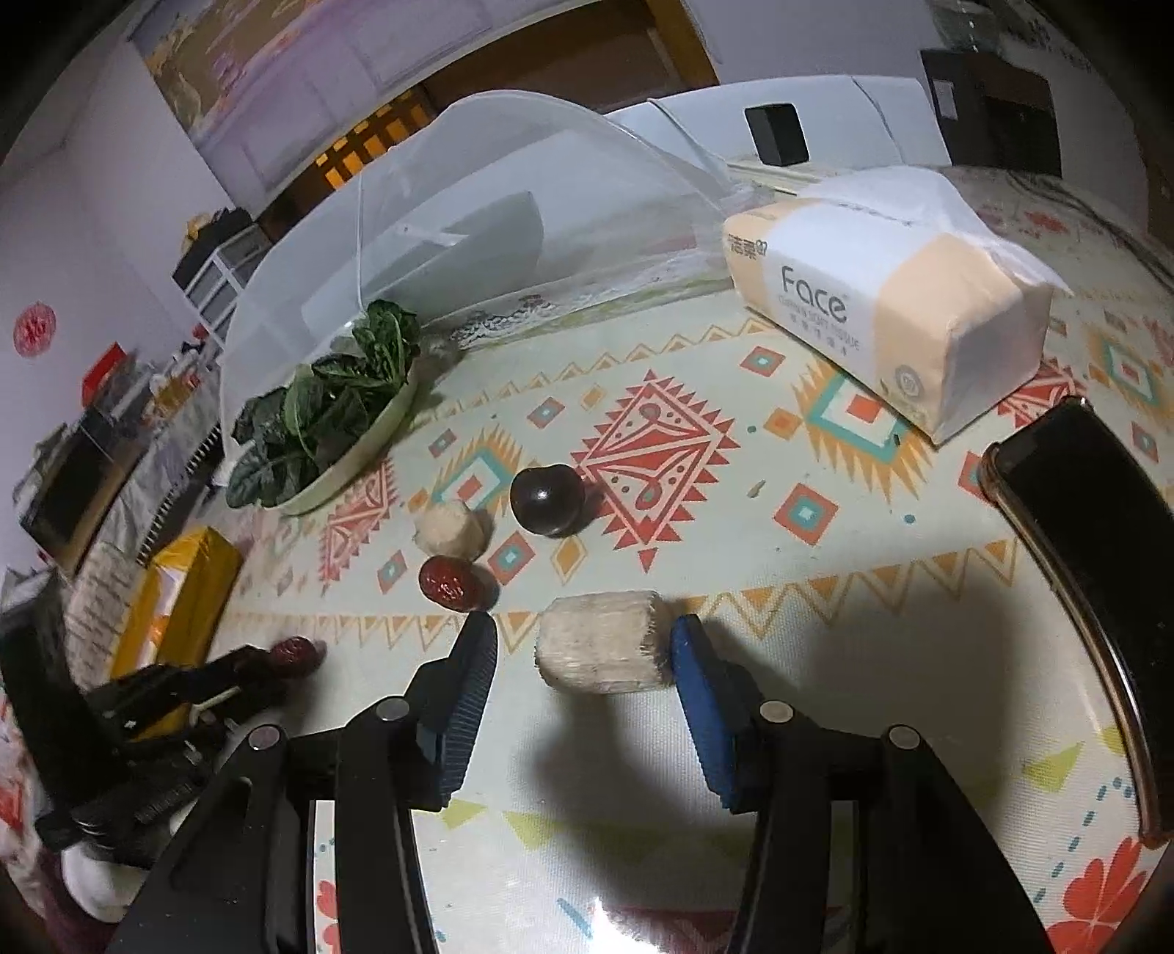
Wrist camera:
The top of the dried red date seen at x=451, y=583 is 0.7 inches above the table.
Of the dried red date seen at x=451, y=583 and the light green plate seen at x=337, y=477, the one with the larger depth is the light green plate.
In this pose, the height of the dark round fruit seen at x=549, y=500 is 0.9 inches.
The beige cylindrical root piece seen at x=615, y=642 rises 1.0 inches from the table.
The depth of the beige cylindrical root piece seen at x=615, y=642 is 4.5 inches.
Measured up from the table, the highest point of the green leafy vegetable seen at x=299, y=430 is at 2.7 inches.
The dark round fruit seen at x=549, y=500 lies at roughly 6.4 inches from the camera.
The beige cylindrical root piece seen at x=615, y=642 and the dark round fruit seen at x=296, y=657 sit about 6.6 inches from each other.
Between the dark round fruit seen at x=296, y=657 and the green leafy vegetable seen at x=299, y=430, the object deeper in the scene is the green leafy vegetable.
